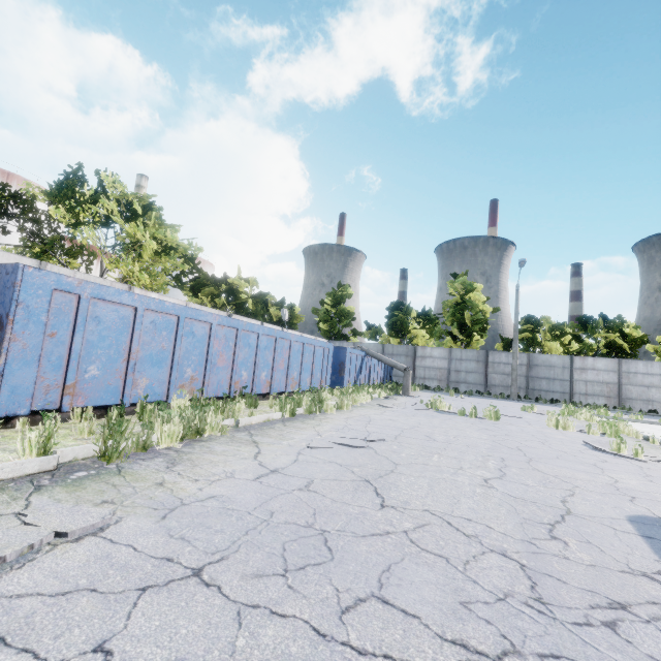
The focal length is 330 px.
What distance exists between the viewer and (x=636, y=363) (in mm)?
23578

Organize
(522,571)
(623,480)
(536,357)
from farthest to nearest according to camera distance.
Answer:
(536,357) > (623,480) > (522,571)

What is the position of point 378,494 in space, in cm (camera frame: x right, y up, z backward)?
(52, -176, -355)

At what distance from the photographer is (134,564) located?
203 cm

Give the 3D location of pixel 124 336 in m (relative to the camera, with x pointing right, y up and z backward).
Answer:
(-3.76, -0.10, -6.04)

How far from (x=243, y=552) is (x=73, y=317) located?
16.1 ft

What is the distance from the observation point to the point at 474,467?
4.99 m

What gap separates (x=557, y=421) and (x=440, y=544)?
999cm

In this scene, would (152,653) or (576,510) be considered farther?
(576,510)

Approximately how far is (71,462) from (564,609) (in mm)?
4568

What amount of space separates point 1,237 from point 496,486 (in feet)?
150

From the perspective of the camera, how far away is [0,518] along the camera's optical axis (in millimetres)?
2389

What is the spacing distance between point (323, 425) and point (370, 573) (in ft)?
17.0

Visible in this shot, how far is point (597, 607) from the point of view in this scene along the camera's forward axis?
2.04 meters

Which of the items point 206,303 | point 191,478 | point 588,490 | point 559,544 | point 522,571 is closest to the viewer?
point 522,571

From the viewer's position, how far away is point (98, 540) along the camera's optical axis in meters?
2.24

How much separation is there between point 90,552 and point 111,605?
0.59 meters

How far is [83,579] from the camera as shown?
186 centimetres

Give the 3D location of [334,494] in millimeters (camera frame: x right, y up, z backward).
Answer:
(38, -1702, -3436)

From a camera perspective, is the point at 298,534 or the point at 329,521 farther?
the point at 329,521

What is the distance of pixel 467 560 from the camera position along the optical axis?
2.43 m

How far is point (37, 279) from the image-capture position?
475 centimetres

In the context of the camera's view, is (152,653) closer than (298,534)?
Yes
